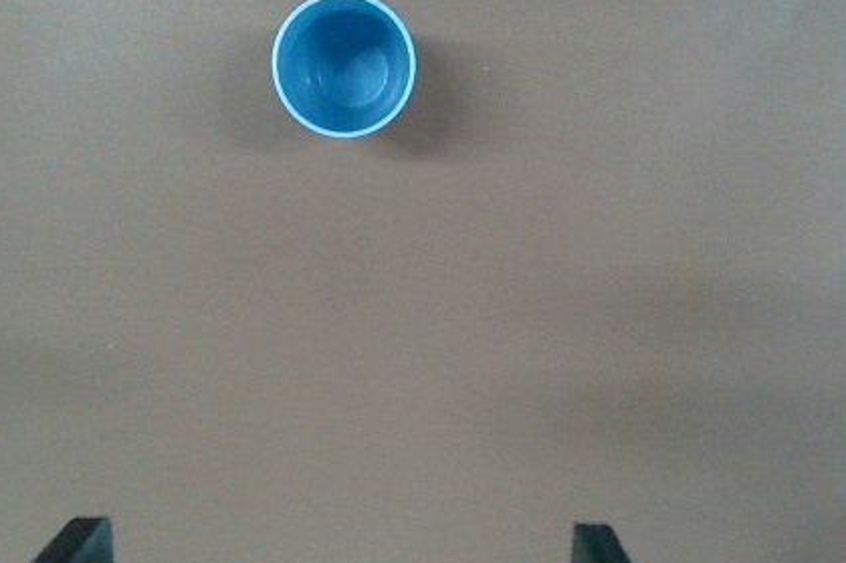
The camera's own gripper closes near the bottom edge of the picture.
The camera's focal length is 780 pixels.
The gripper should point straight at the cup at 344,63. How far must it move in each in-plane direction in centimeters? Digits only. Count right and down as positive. (-2.4, -14.8)
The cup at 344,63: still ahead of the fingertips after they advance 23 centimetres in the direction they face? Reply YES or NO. YES
